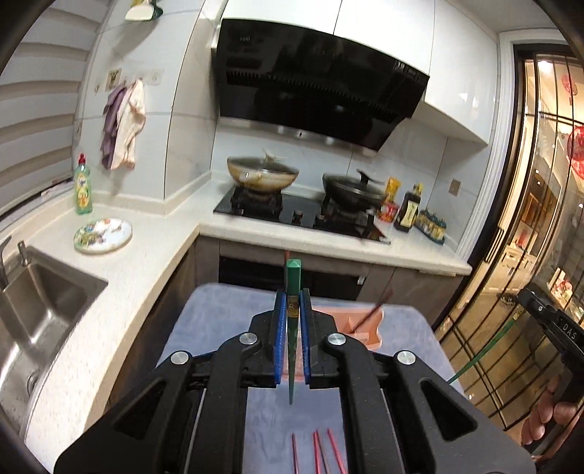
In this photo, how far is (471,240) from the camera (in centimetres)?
93.1

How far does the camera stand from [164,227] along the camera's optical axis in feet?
2.076

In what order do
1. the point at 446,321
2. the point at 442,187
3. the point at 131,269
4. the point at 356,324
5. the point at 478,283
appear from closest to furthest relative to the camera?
the point at 356,324 → the point at 131,269 → the point at 478,283 → the point at 446,321 → the point at 442,187

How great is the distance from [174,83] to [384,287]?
1125 mm

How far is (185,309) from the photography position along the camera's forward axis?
0.471m

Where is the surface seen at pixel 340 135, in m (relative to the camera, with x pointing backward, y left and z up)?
(-1.081, -0.253, 0.536)

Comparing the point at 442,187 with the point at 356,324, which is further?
the point at 442,187

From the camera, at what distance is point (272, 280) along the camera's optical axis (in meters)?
0.859

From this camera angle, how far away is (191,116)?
72.1 centimetres

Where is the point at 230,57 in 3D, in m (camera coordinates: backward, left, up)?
(-0.665, 0.250, 0.726)

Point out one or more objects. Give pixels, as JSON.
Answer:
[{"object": "dark red chopstick", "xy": [376, 310]}, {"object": "pink holder", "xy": [365, 328]}]

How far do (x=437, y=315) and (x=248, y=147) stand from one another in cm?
147.6

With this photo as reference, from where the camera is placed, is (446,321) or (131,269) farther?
(446,321)

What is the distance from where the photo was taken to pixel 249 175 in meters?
0.815

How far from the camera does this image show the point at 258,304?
1.790ft

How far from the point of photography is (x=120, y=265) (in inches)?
16.69

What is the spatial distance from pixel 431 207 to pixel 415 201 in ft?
1.328

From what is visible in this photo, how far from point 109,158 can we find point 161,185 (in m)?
0.236
